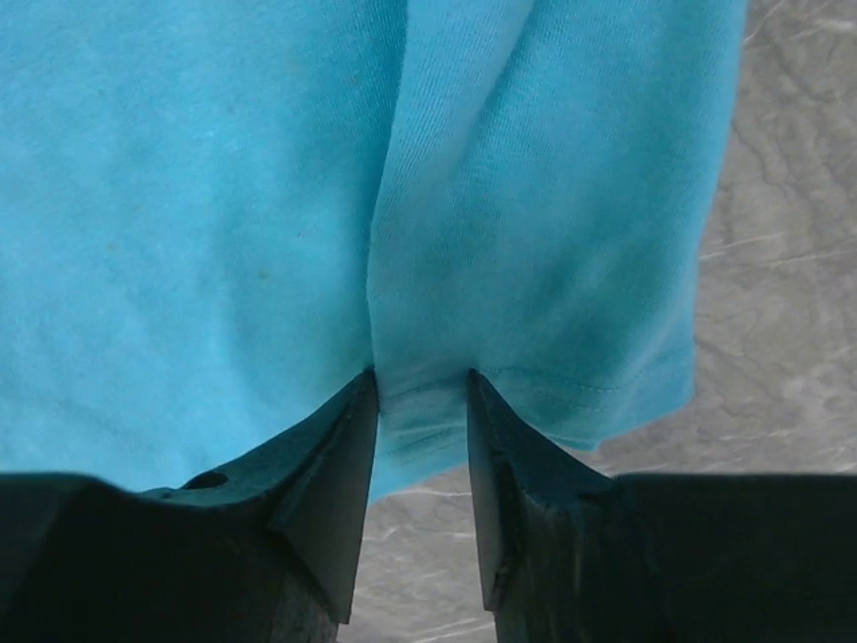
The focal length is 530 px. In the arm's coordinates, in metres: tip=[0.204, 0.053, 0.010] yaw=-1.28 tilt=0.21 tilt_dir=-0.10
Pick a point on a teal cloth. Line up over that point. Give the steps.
Teal cloth: pixel (265, 200)
Where the gripper would land: (420, 384)
Error right in the image ≈ -0.031 m
Error up in the image ≈ 0.058 m
Image right, in the arm's axes = (cos(yaw), sin(yaw)) = (cos(-1.28), sin(-1.28)) = (0.287, -0.958)
Image up, in the arm's axes = (-sin(yaw), cos(yaw)) = (0.958, 0.287)
Move = error right × image right + error up × image up = -0.031 × (0.287, -0.958) + 0.058 × (0.958, 0.287) = (0.047, 0.046) m
Target = tip + move = (0.204, 0.053) + (0.047, 0.046) = (0.251, 0.099) m
Length of the move = √(0.047² + 0.046²) = 0.066 m
Lined up to begin with (within 0.02 m)? 0.066 ≥ 0.02, so no
